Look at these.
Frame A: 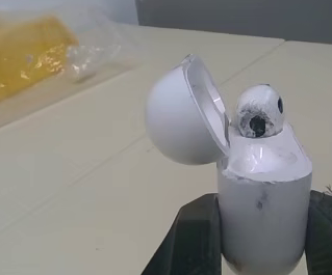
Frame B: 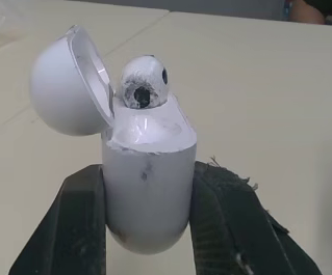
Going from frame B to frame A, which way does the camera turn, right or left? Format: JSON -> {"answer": "left"}
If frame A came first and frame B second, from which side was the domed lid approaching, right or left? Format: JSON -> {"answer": "right"}
